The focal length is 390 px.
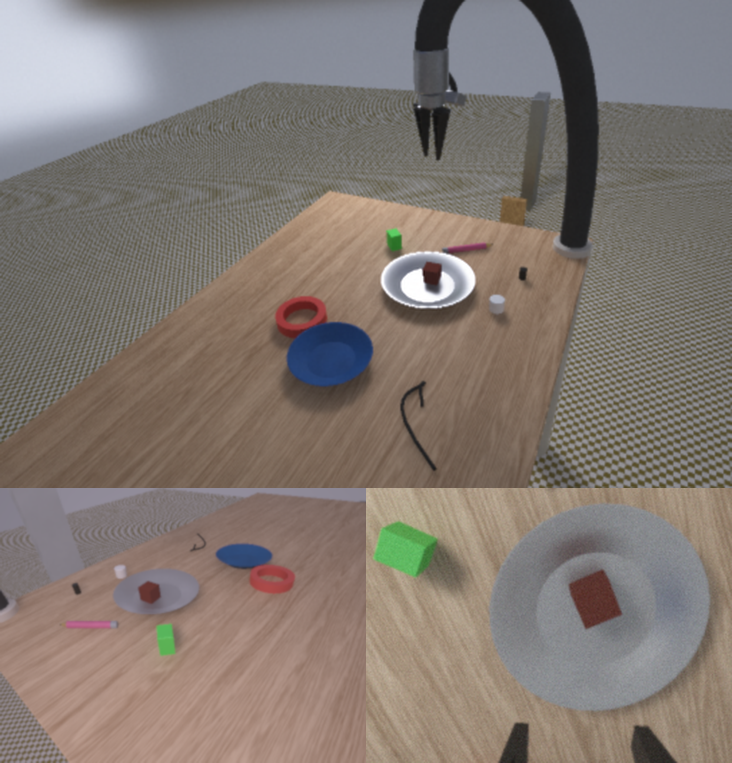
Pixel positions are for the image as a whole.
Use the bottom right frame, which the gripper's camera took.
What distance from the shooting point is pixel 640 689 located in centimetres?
41.6

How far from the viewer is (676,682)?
436 millimetres

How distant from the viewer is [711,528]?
14.69 inches

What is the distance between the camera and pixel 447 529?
369mm

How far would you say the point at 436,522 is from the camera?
0.366m

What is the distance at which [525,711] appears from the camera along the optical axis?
1.468 feet

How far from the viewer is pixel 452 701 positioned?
17.35 inches

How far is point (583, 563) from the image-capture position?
0.380 m

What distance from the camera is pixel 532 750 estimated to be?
0.469 metres
